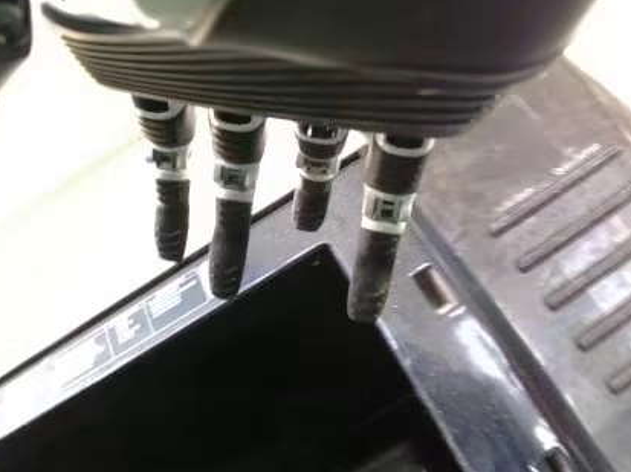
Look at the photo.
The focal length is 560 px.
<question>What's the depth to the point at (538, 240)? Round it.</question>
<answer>About 19 cm.</answer>
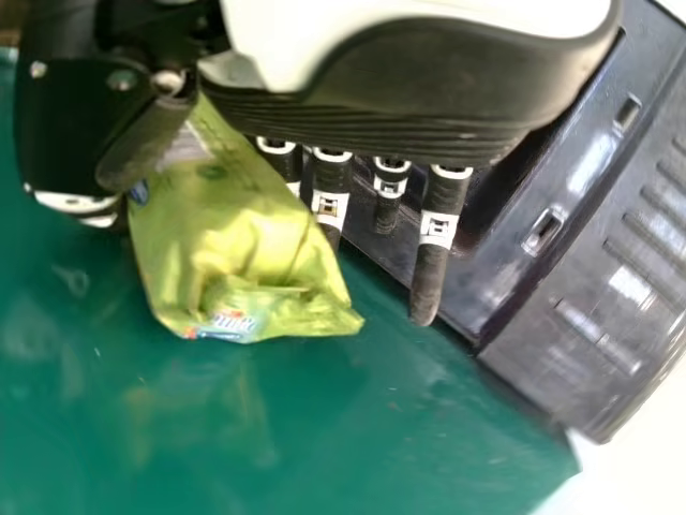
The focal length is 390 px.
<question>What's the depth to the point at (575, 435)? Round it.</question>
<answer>About 20 cm.</answer>
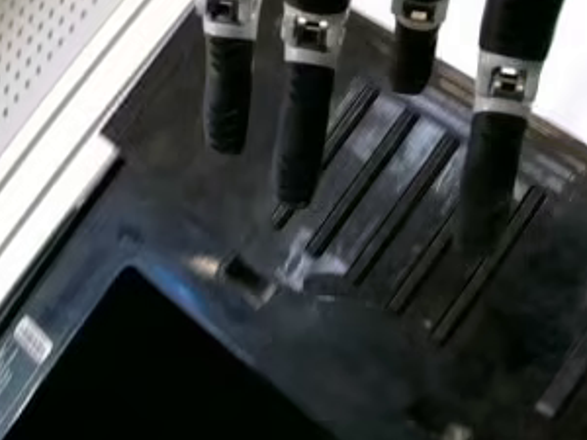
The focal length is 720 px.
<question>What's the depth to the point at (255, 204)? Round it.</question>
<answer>About 26 cm.</answer>
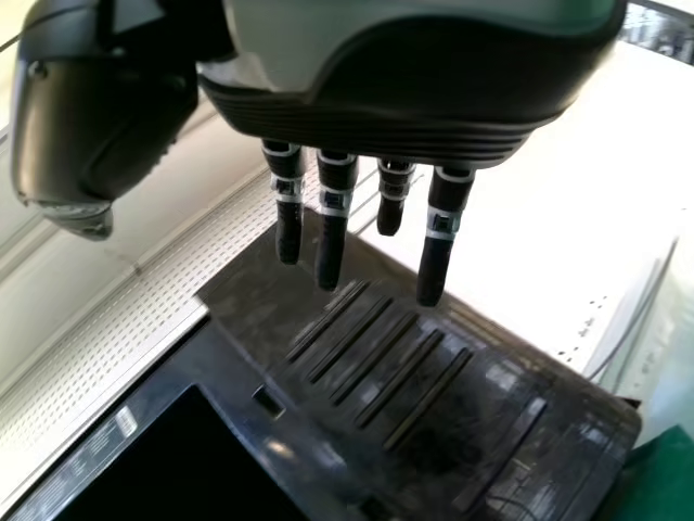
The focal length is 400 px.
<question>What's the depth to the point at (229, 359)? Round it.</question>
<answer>About 24 cm.</answer>
